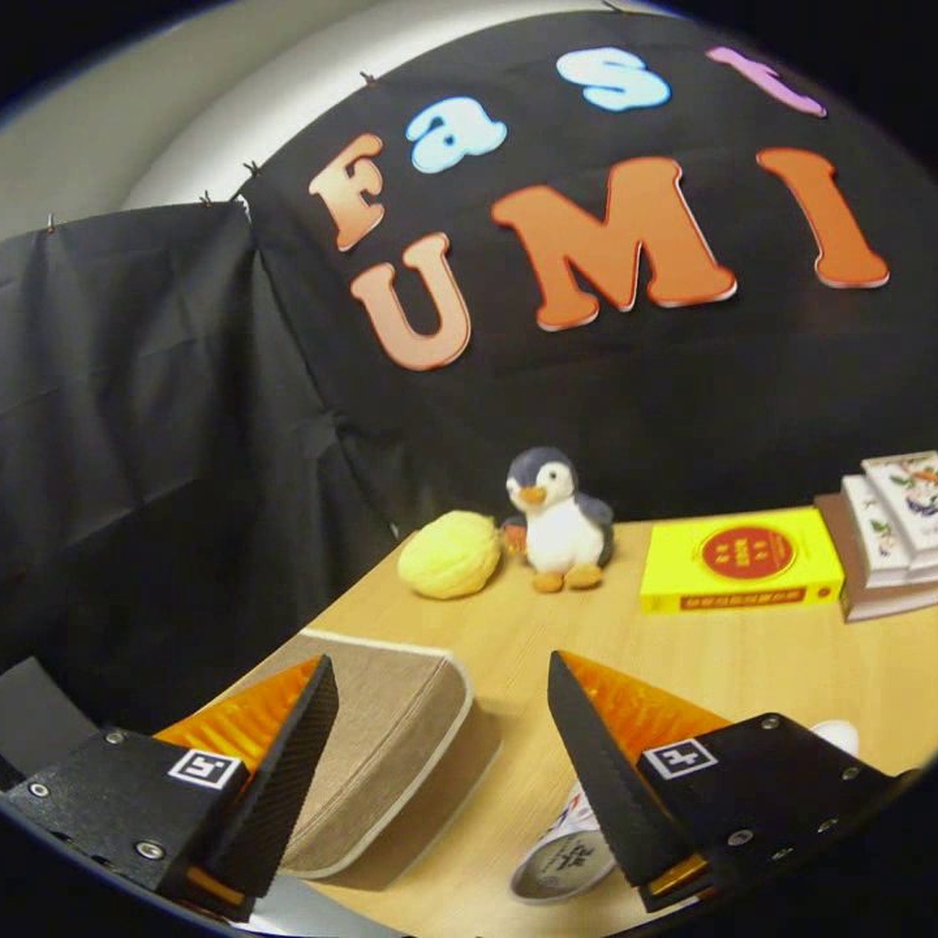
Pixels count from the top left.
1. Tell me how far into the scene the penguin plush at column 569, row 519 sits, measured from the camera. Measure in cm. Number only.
58.3
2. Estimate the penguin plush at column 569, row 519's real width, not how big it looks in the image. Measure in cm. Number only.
12.3
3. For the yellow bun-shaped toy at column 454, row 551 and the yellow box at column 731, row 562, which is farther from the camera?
yellow bun-shaped toy
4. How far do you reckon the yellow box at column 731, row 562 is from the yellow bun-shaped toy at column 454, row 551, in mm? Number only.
402
